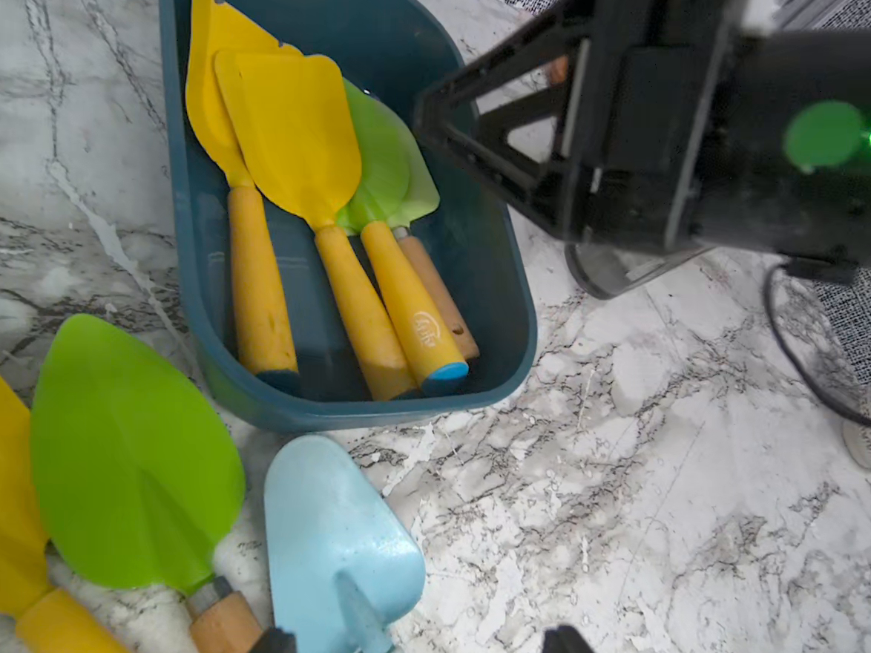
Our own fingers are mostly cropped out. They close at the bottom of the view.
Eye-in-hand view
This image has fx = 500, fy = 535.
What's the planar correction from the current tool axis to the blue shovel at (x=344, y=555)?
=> The in-plane displacement from the gripper axis to the blue shovel at (x=344, y=555) amounts to 0.028 metres to the left and 0.075 metres down.
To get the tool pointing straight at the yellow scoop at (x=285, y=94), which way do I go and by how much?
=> Roughly 0.066 metres to the left and 0.089 metres up.
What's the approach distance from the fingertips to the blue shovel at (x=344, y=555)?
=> About 0.094 metres along the axis.
